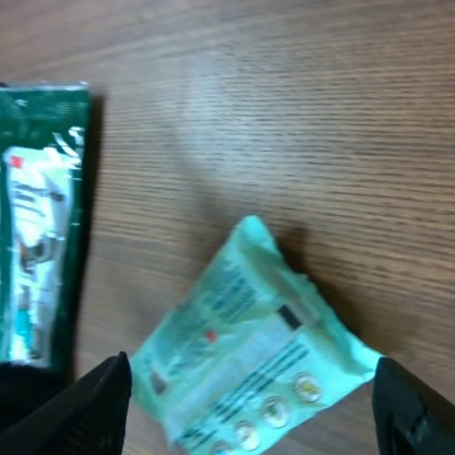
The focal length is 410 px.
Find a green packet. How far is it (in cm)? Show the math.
Location: (250, 358)
Endpoints: (187, 300), (297, 424)
Size in the image = √((297 − 187)² + (424 − 300)²) = 166 px
Real size ≈ 6.8 cm
Depth = focal length × real size / size in the image = 410 × 6.8 / 166 = 16.8 cm
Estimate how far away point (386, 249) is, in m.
0.163
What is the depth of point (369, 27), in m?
0.161
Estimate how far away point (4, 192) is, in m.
0.277
